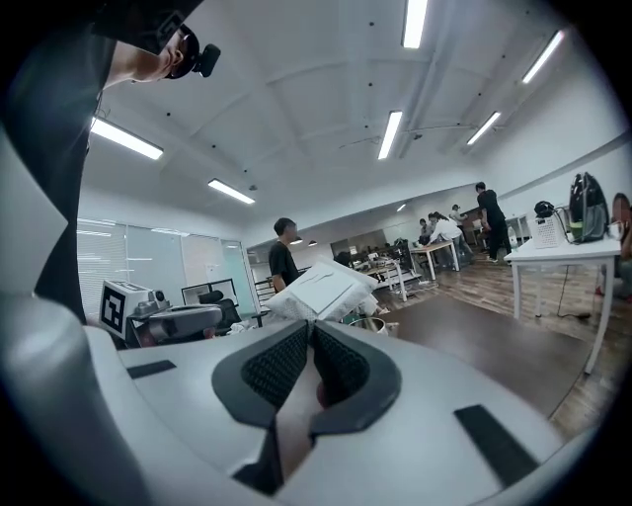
Measure the straight-line distance from the surface at (x=314, y=147) to the surface at (x=449, y=206).
17.7 ft
Please tell me the depth of the surface at (x=263, y=215) as seen from the camera.
14.9 ft
In this picture, how far from the camera is the surface at (x=314, y=147)?
10.5 ft
What depth does the camera see the surface at (x=299, y=129) at?
8.5 ft
Judge whether the surface at (x=322, y=172) lies more than 25 ft away from the camera.
no
How far back from the lens is the surface at (x=366, y=163)?
13.1 ft
How far back from the lens is the surface at (x=367, y=195)?
13.0 ft
